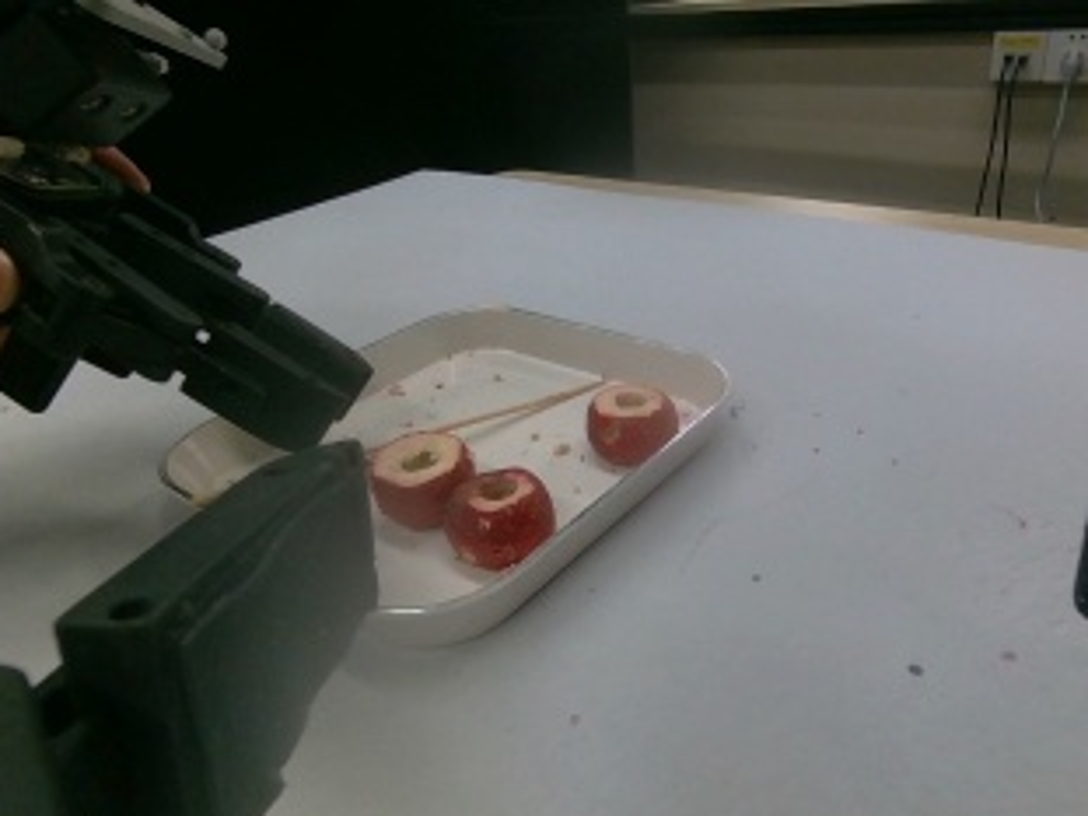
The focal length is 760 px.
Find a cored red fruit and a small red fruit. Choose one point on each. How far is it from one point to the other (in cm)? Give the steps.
Cored red fruit: pixel (502, 516), depth ≈ 20.1 cm
Small red fruit: pixel (631, 411), depth ≈ 24.0 cm
Gap across the image ≈ 4.3 cm
Depth gap = 24.0 − 20.1 = 3.9 cm
Straight-line distance = √(gap across the image² + depth gap²) = √(4.3² + 3.9²) = 5.8 cm
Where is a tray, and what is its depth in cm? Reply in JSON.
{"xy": [477, 358], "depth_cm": 32.7}
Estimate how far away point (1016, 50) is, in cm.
129.1
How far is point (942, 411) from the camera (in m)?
0.263
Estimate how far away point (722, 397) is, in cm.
25.1
